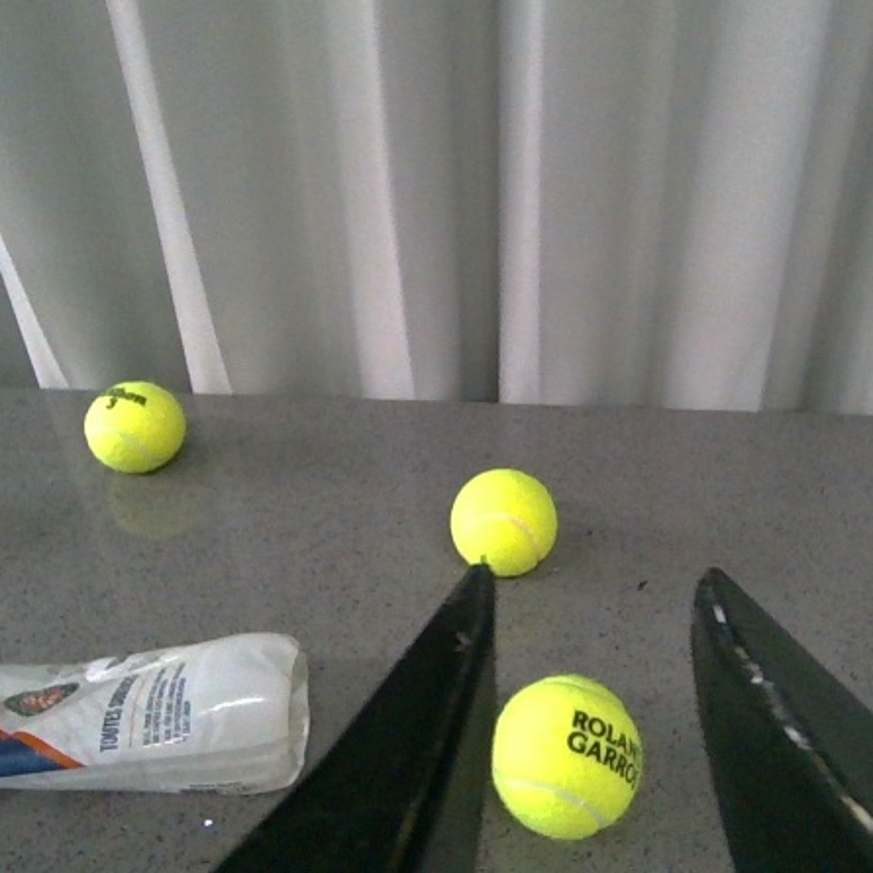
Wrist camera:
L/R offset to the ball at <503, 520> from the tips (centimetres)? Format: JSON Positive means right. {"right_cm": -1.6}
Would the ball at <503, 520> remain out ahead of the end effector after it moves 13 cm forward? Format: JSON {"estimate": true}
